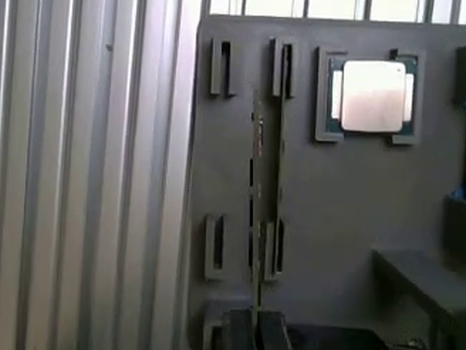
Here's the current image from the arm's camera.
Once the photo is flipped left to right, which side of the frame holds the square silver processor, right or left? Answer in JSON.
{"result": "left"}
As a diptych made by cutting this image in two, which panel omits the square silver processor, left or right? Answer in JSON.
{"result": "left"}
